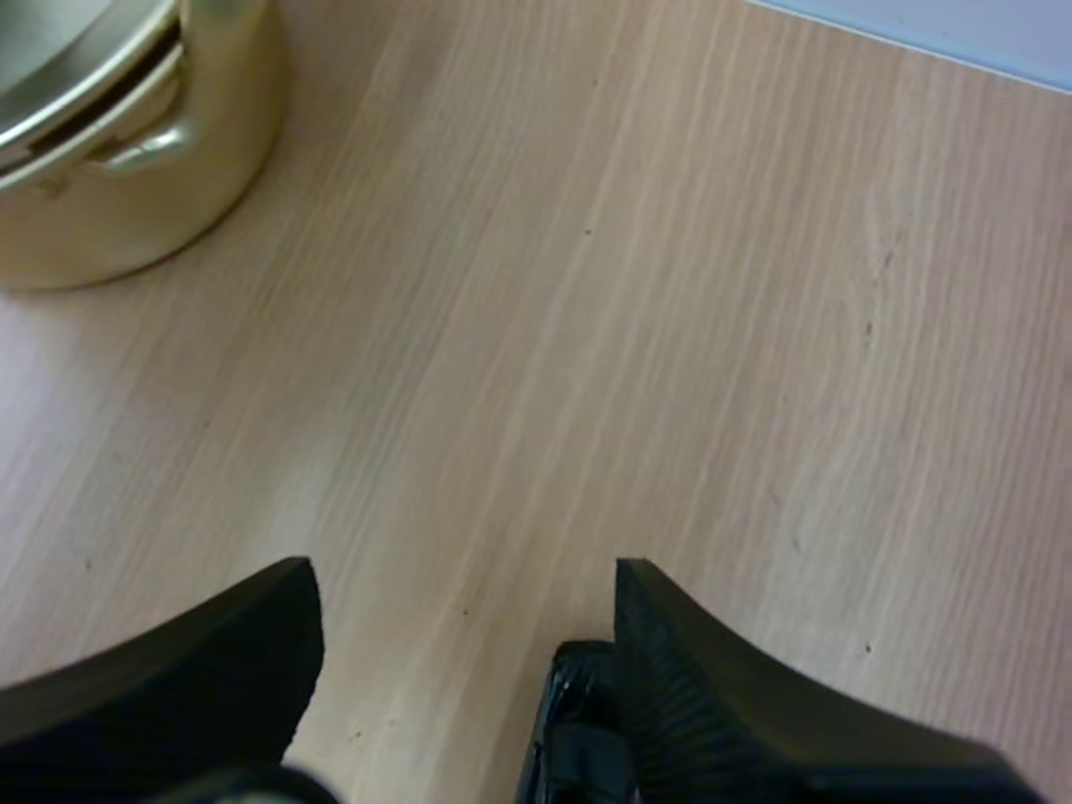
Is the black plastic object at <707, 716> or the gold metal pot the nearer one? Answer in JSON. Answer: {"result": "black plastic object"}
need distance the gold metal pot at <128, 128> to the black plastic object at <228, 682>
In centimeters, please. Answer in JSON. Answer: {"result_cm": 11.0}
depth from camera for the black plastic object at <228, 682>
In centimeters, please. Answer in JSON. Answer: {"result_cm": 9.1}
